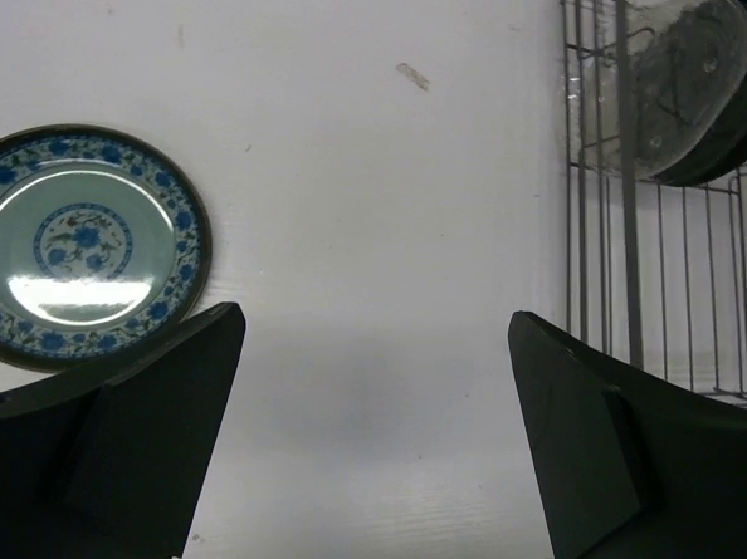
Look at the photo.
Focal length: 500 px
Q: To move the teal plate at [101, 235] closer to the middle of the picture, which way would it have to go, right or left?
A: right
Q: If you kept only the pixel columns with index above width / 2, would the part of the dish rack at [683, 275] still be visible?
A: yes
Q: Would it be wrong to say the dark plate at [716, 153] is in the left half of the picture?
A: yes
